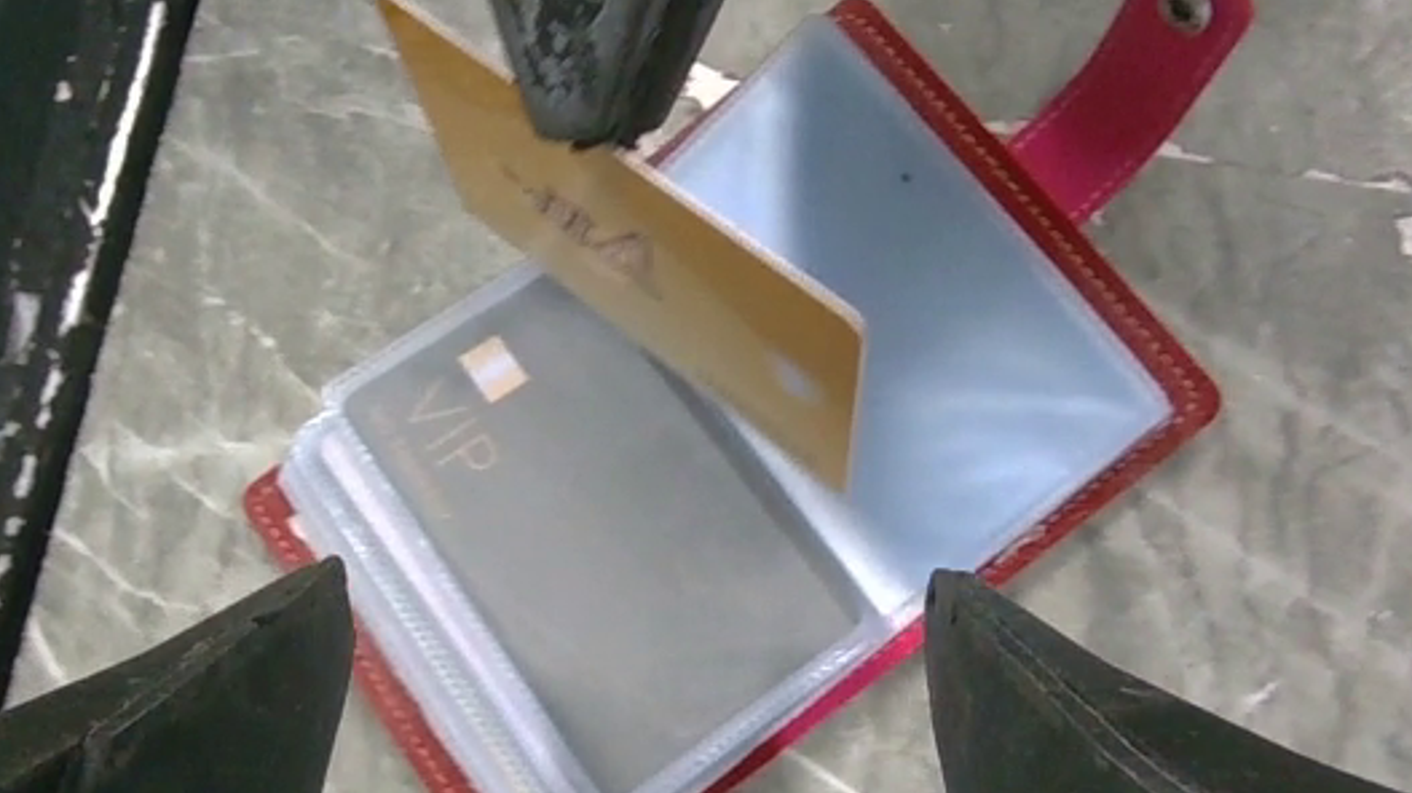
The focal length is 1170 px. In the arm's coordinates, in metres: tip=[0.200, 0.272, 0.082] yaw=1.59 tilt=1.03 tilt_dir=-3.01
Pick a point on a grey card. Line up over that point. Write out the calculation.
Grey card: pixel (604, 529)
Going straight down, the gripper lands at: (699, 609)
Gap right in the picture ~ -0.017 m
Gap up in the picture ~ 0.013 m
Picture right, in the arm's axes = (cos(yaw), sin(yaw)) = (cos(1.59), sin(1.59)) = (-0.019, 1.000)
Picture up, in the arm's axes = (-sin(yaw), cos(yaw)) = (-1.000, -0.019)
Move = gap right * picture right + gap up * picture up = -0.017 * (-0.019, 1.000) + 0.013 * (-1.000, -0.019) = (-0.013, -0.017) m
Goal = tip + move = (0.200, 0.272) + (-0.013, -0.017) = (0.187, 0.255) m
Distance to move = sqrt((-0.013)**2 + (-0.017)**2) = 0.021 m
Lined up to begin with (within 0.02 m)? 0.021 >= 0.02, so no
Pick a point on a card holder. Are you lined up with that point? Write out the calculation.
Card holder: pixel (1019, 354)
Going straight down, the gripper lands at: (699, 609)
Gap right in the picture ~ 0.055 m
Gap up in the picture ~ 0.042 m
Picture right, in the arm's axes = (cos(yaw), sin(yaw)) = (cos(1.59), sin(1.59)) = (-0.019, 1.000)
Picture up, in the arm's axes = (-sin(yaw), cos(yaw)) = (-1.000, -0.019)
Move = gap right * picture right + gap up * picture up = 0.055 * (-0.019, 1.000) + 0.042 * (-1.000, -0.019) = (-0.043, 0.054) m
Goal = tip + move = (0.200, 0.272) + (-0.043, 0.054) = (0.157, 0.326) m
Distance to move = sqrt((-0.043)**2 + 0.054**2) = 0.069 m
Lined up (within 0.02 m)? 0.069 >= 0.02, so no
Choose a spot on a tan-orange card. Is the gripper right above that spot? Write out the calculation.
Tan-orange card: pixel (644, 261)
Going straight down, the gripper lands at: (699, 609)
Gap right in the picture ~ 0.001 m
Gap up in the picture ~ 0.046 m
Picture right, in the arm's axes = (cos(yaw), sin(yaw)) = (cos(1.59), sin(1.59)) = (-0.019, 1.000)
Picture up, in the arm's axes = (-sin(yaw), cos(yaw)) = (-1.000, -0.019)
Move = gap right * picture right + gap up * picture up = 0.001 * (-0.019, 1.000) + 0.046 * (-1.000, -0.019) = (-0.046, 0.000) m
Goal = tip + move = (0.200, 0.272) + (-0.046, 0.000) = (0.154, 0.272) m
Distance to move = sqrt((-0.046)**2 + 0.000**2) = 0.046 m
Lined up (within 0.02 m)? 0.046 >= 0.02, so no
